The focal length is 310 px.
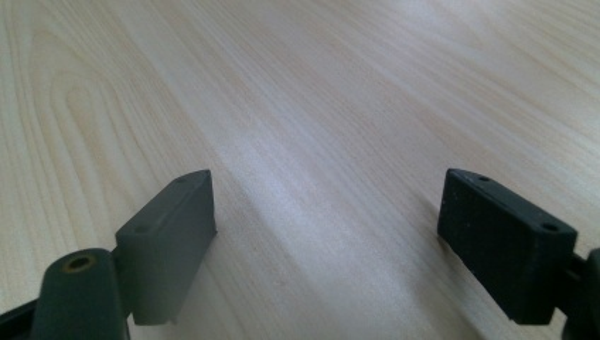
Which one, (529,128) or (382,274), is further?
(529,128)

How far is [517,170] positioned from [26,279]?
17.6 centimetres

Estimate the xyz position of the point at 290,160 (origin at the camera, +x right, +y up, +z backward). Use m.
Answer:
(-0.003, 0.004, -0.119)

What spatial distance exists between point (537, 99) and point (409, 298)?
0.349ft

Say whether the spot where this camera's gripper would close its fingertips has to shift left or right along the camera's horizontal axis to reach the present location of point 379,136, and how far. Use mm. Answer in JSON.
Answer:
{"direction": "right", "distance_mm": 24}

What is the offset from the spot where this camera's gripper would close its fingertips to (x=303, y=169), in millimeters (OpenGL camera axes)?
(-7, 9, -5)

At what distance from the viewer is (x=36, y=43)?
152 mm

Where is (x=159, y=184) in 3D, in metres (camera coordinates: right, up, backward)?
(-0.052, -0.005, -0.114)

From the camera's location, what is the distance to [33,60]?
5.78 inches

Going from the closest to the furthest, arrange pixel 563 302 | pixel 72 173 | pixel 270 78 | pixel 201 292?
pixel 563 302 → pixel 201 292 → pixel 72 173 → pixel 270 78

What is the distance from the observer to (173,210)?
7.0 centimetres

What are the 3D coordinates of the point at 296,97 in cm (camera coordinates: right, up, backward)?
(-0.1, 3.2, -13.5)

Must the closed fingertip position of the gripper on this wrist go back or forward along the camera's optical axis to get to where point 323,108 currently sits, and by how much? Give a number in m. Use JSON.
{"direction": "forward", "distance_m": 0.019}

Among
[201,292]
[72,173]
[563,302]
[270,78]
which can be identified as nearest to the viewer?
[563,302]

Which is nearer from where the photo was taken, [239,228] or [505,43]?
[239,228]

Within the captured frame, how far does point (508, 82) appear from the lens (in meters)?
0.138

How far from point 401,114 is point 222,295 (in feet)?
0.323

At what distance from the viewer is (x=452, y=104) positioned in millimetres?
133

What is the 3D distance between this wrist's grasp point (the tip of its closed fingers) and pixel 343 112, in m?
0.039

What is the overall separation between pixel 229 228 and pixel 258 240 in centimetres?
1.1

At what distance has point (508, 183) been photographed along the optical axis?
0.374ft

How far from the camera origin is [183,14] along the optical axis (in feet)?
0.535

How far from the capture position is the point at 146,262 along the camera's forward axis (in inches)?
2.48

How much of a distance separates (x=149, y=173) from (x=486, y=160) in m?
0.130

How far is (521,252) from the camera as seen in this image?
0.064 m

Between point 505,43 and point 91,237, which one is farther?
point 505,43

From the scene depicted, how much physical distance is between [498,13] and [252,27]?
131mm
